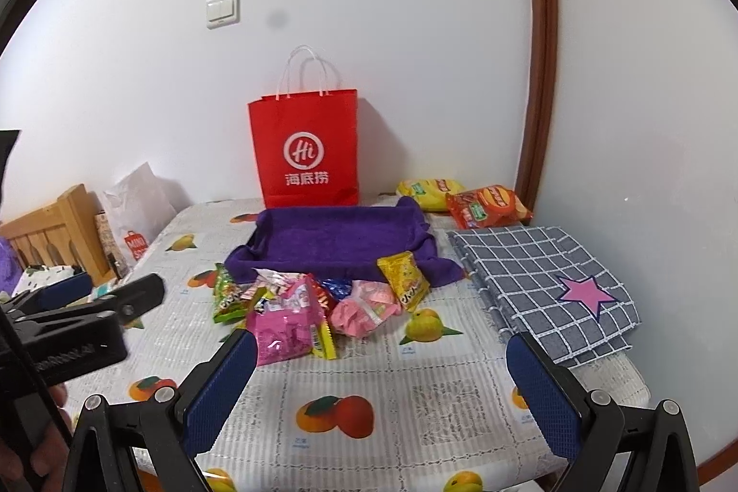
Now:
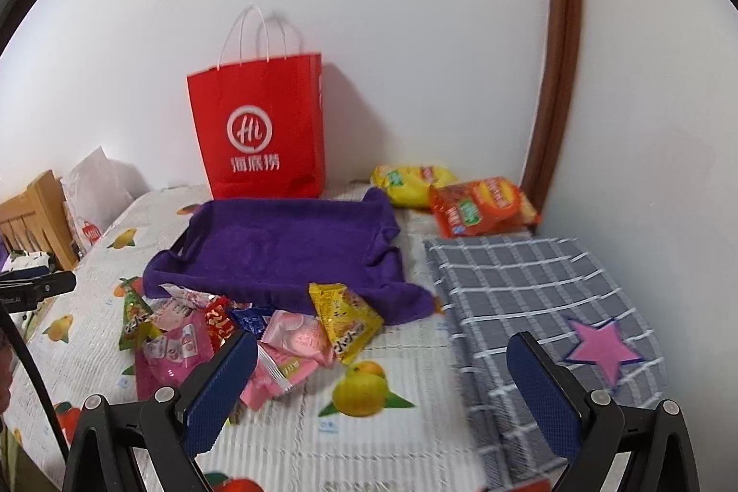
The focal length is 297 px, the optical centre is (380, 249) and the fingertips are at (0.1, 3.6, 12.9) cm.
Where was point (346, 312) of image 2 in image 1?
[412, 272]
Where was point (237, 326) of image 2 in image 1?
[328, 291]
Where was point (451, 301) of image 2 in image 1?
[474, 268]
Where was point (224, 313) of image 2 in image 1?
[316, 283]
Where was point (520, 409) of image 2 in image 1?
[536, 324]
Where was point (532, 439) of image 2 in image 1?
[546, 342]
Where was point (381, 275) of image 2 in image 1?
[425, 253]
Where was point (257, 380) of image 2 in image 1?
[358, 319]
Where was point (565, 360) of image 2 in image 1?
[557, 299]
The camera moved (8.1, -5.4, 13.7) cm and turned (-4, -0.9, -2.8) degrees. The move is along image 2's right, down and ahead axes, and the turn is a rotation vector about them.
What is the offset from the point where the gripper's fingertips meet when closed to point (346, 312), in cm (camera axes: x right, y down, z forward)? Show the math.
Same point in image 1: (412, 272)
Lens distortion: small
With the camera's turn undone = (412, 272) rotated by (4, 0.9, 2.8) degrees = (416, 253)
Shift in x = 416 - 346 = 70 px
Pixels from centre = 416 - 380 = 36 px
Depth = (focal length · move right - pixels from centre · move ahead) / shift = (297 · 8.1 - 36 · 13.7) / 70 = (2405.7 - 493.2) / 70 = 1912.5 / 70 = 27.3 cm
Right of the camera ≈ -3.3 cm
Down from the camera ≈ 6.0 cm
From the fingertips = (right, down, depth) - fingertips = (-3.3, 6.0, 27.3) - (0.1, 3.6, 12.9) = (-3.4, 2.4, 14.4) cm
Would the fingertips close on that exact spot? no
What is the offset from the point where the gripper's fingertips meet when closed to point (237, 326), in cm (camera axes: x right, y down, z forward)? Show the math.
Same point in image 1: (328, 291)
Lens distortion: too large to triangulate
Estimated depth ≈ 27.9 cm
Right of the camera ≈ -15.1 cm
Down from the camera ≈ 8.2 cm
From the fingertips = (right, down, depth) - fingertips = (-15.1, 8.2, 27.9) - (0.1, 3.6, 12.9) = (-15.2, 4.6, 15.0) cm
Would the fingertips close on that exact spot? no
